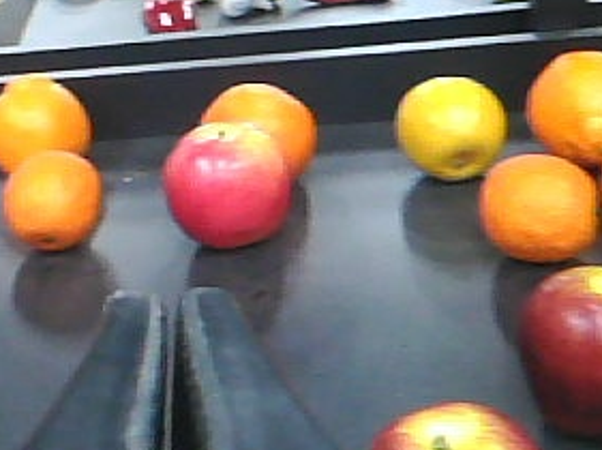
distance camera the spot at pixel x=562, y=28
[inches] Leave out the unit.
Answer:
40.1
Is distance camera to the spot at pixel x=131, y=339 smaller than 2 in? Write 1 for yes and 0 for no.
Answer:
0
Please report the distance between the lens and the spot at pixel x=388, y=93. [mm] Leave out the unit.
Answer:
1012
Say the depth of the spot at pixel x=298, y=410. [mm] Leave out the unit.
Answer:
93
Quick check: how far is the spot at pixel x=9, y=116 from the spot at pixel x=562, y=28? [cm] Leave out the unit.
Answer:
51.8
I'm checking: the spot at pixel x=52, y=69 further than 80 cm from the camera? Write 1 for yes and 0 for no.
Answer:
1
